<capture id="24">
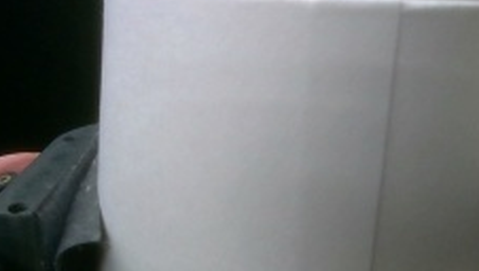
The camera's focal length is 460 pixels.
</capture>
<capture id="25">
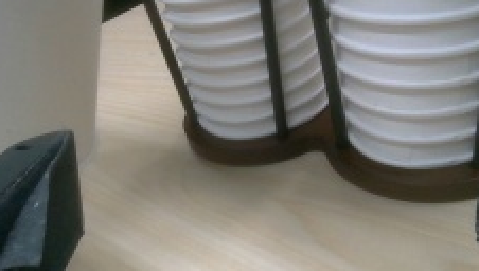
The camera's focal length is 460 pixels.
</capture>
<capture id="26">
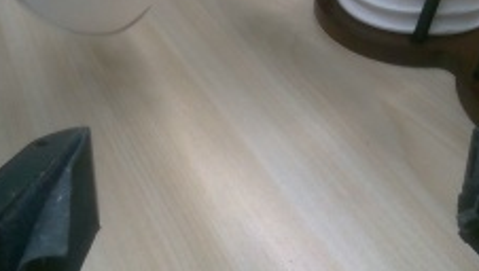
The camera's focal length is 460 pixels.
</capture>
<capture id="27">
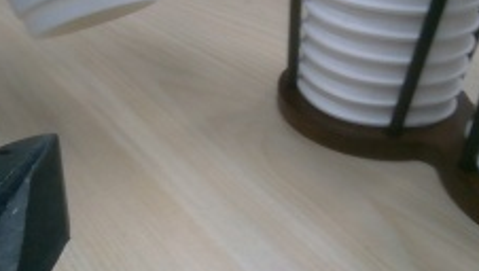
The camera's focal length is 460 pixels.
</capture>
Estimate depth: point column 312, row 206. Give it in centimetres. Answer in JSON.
{"value_cm": 19.9}
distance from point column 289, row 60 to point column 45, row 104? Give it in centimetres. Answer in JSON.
{"value_cm": 14.2}
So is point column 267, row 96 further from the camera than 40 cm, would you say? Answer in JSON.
{"value": false}
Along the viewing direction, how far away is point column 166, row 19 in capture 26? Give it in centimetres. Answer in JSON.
{"value_cm": 27.5}
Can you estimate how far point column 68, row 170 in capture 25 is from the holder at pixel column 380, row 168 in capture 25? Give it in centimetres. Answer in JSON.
{"value_cm": 16.6}
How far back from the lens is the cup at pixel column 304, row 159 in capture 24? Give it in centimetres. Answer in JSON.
{"value_cm": 5.2}
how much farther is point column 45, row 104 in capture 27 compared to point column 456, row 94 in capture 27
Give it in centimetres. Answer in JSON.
{"value_cm": 3.5}
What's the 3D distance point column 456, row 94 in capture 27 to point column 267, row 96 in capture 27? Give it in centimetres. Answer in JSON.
{"value_cm": 10.2}
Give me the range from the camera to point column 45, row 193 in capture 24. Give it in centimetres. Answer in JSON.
{"value_cm": 6.8}
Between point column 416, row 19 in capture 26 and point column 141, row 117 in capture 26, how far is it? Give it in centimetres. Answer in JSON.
{"value_cm": 14.0}
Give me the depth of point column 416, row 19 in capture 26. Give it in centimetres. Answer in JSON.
{"value_cm": 22.1}
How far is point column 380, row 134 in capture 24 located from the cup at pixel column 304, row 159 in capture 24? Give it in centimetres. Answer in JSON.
{"value_cm": 0.9}
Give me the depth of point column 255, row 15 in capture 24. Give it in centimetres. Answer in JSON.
{"value_cm": 4.9}
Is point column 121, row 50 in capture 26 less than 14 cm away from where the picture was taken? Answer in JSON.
{"value": false}
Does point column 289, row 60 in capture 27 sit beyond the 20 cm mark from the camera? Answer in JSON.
{"value": true}
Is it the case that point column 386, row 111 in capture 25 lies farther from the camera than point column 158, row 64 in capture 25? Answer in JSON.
{"value": false}
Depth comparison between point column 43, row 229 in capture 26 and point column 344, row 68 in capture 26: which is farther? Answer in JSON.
{"value": "point column 344, row 68 in capture 26"}
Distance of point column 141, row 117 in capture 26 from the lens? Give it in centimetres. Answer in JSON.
{"value_cm": 21.8}
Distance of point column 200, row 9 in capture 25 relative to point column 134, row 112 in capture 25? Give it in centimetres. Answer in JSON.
{"value_cm": 14.9}
